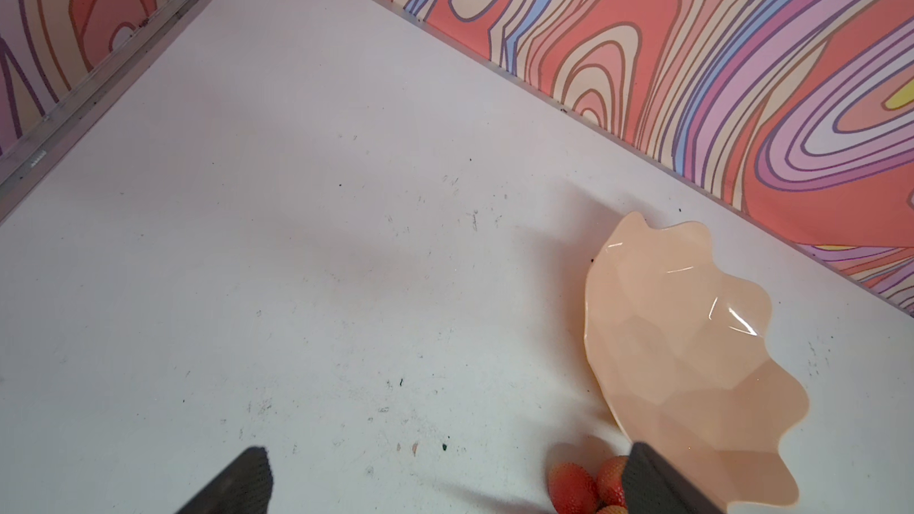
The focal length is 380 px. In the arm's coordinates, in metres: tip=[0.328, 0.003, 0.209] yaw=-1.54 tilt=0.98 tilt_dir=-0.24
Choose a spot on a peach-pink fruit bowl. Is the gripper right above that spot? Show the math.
Peach-pink fruit bowl: at (683, 355)
Where the gripper would land: (329, 463)
Error right in the image: about 0.357 m
Error up in the image: about 0.091 m
Image right, in the arm's axes = (cos(yaw), sin(yaw)) = (cos(-1.54), sin(-1.54)) = (0.031, -1.000)
Image up, in the arm's axes = (-sin(yaw), cos(yaw)) = (1.000, 0.031)
Move = error right * image right + error up * image up = 0.357 * (0.031, -1.000) + 0.091 * (1.000, 0.031) = (0.102, -0.354) m
Goal = tip + move = (0.328, 0.003) + (0.102, -0.354) = (0.430, -0.351) m
Distance to move = sqrt(0.102^2 + (-0.354)^2) = 0.368 m
Lined up (within 0.02 m)? 0.368 >= 0.02, so no
